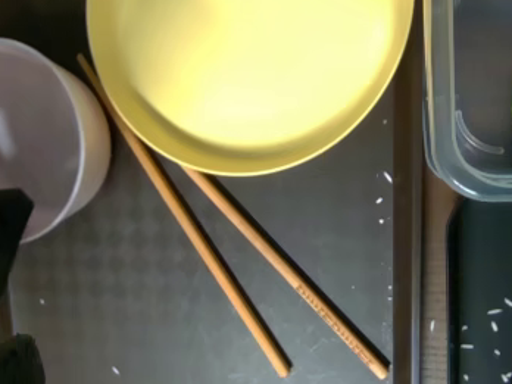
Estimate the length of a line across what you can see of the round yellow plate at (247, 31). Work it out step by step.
Physical size ≈ 17.6 cm
Edge pixels: (94, 58), (399, 58)
Size in the image = 399 - 94 = 305 px
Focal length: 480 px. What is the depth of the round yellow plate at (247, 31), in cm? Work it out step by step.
Distance from the camera = focal length * physical size / size in the image = 480 * 17.6 / 305 = 27.7 cm
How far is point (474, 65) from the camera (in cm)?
24.7
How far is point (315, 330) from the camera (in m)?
0.289
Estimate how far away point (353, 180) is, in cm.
27.3
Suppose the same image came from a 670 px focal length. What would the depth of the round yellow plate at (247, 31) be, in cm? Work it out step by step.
Distance from the camera = focal length * physical size / size in the image = 670 * 17.6 / 305 = 38.7 cm
